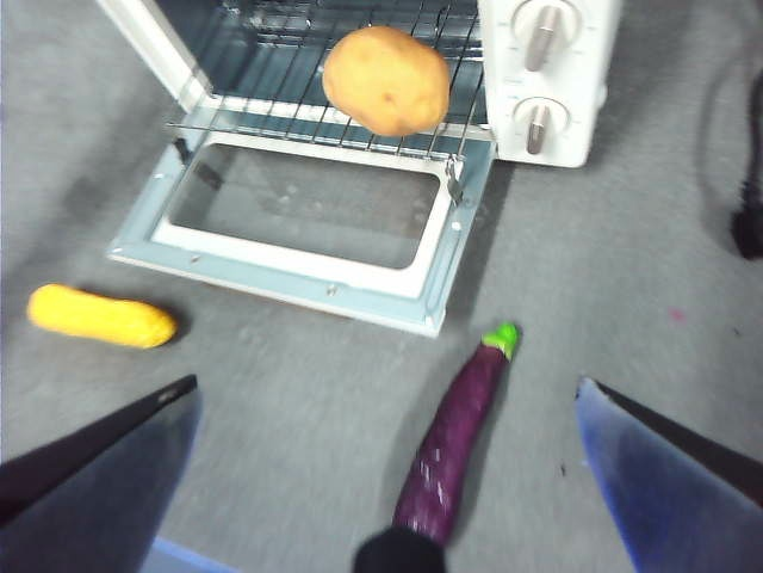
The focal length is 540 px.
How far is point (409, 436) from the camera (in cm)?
37.4
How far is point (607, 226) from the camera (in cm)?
41.0
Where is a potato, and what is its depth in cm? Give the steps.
Pixel: (388, 80)
Edge pixels: (333, 45), (443, 117)
Size in pixels = sqrt((443 - 333)^2 + (117 - 45)^2) = 131 px
Real size ≈ 8.5 cm
Distance = focal length * real size / size in pixels = 540 * 8.5 / 131 = 35.0 cm
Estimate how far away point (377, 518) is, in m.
0.355
